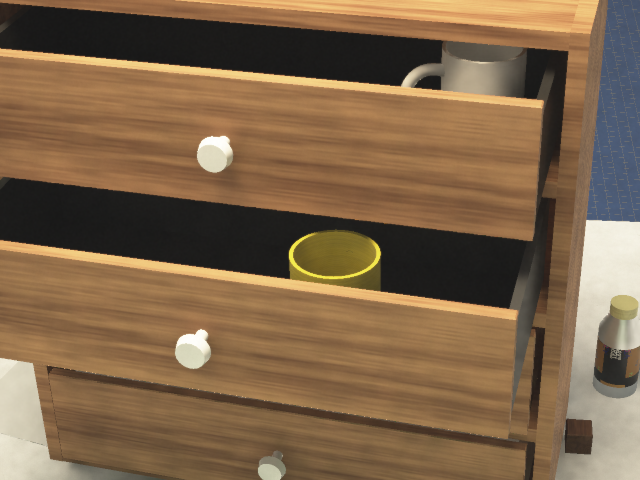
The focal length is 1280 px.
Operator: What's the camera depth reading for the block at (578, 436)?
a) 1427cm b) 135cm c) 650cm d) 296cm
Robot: b)
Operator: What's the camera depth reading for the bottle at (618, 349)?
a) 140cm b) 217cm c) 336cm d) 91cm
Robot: a)
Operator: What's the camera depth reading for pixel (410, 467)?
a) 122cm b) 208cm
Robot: a)
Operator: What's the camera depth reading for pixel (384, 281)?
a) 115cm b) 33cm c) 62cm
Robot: a)
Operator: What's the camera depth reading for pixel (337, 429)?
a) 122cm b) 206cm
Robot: a)
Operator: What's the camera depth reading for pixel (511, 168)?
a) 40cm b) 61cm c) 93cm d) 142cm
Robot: c)
